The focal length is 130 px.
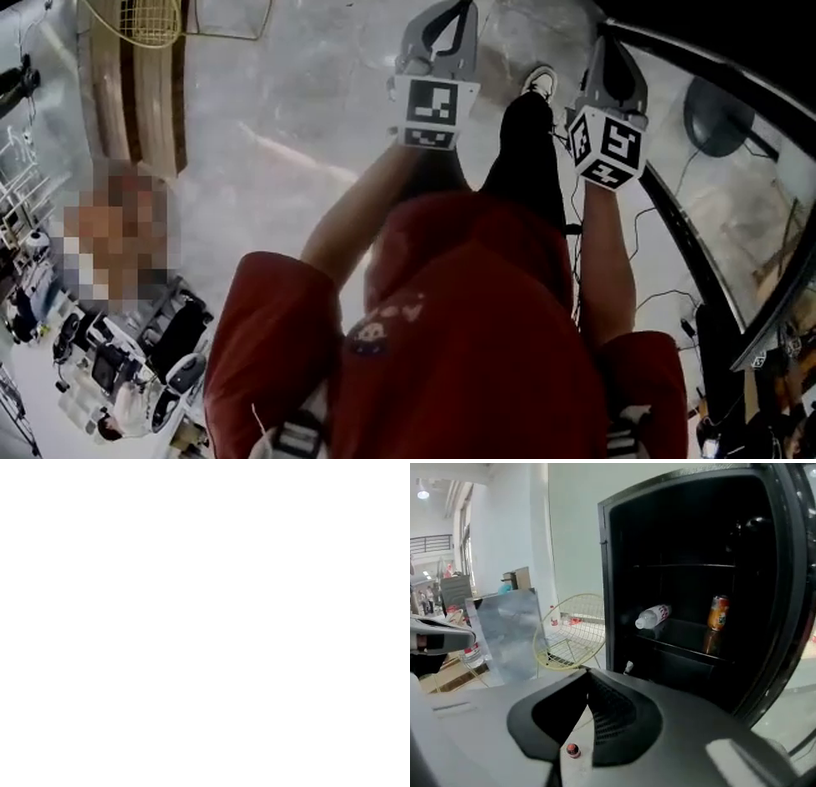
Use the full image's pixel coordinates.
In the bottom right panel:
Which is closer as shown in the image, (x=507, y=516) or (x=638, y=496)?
(x=638, y=496)

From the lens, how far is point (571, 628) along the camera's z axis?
1.106 meters

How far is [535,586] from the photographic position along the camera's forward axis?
949mm

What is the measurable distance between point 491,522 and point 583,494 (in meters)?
1.516

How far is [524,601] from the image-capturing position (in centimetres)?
87.3

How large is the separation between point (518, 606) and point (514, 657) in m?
0.433

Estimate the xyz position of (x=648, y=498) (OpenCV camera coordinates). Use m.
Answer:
(0.090, -0.256, 0.187)

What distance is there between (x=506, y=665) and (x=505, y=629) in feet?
0.985

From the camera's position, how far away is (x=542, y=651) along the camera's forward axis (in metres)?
1.093

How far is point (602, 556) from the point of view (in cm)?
28.5

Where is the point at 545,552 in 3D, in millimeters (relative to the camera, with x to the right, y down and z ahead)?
(-609, -672, 942)

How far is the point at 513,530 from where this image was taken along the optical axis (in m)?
0.810

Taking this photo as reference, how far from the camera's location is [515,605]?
80.0 cm

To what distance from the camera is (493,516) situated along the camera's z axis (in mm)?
822

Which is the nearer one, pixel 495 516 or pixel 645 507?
pixel 645 507

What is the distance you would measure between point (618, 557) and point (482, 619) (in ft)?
3.093

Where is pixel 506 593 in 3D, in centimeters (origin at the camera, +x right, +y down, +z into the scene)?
(-78.8, -21.7, 71.5)

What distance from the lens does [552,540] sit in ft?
3.162

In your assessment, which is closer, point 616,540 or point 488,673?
point 616,540

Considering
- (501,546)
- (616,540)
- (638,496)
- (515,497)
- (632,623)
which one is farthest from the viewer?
(501,546)

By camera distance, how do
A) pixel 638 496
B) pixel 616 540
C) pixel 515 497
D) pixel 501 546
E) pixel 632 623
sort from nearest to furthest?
pixel 638 496 < pixel 616 540 < pixel 632 623 < pixel 515 497 < pixel 501 546

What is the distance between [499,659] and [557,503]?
1495 mm

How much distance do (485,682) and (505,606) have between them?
90.1 centimetres
